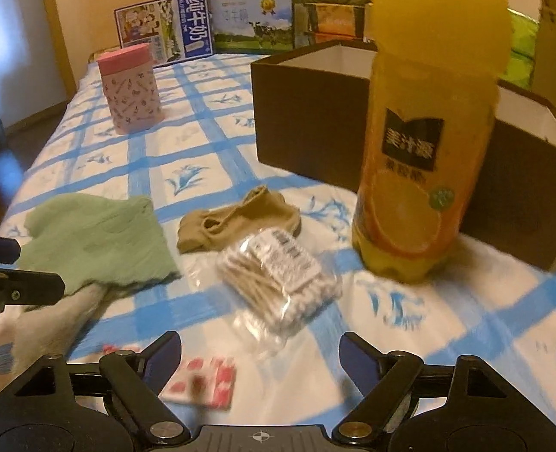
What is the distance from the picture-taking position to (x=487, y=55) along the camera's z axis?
0.420 ft

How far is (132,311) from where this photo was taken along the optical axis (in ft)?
0.70

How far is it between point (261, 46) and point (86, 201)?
30.60 inches

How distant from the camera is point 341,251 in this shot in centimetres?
26.0

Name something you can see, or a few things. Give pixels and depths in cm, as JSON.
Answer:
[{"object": "grey cloth", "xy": [55, 320], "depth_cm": 17.9}, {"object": "open brown box", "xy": [304, 117], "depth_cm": 29.6}, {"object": "green towel", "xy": [98, 238], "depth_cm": 23.6}, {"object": "crumpled beige sock", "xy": [240, 221], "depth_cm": 25.9}, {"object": "orange juice bottle", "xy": [429, 134], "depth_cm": 16.2}, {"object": "small red-and-white packet", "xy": [201, 382], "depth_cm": 16.9}]

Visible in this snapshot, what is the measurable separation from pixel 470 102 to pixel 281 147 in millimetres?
216

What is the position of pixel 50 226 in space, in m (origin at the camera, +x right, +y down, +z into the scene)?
(-0.229, -0.006, 0.269)

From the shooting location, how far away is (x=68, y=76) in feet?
4.46

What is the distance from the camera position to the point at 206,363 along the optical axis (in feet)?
0.58

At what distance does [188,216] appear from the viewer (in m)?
0.27

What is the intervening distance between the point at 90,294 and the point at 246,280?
11.8cm

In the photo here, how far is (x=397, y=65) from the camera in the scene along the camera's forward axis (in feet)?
0.51

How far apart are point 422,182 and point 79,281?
9.77 inches

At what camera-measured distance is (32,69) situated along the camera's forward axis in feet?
6.27

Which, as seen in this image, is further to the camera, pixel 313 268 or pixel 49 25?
pixel 49 25

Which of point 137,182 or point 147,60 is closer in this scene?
point 137,182

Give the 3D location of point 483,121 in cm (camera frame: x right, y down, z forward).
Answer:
(12.0, -6.4, 15.4)

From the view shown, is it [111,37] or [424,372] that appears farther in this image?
[111,37]
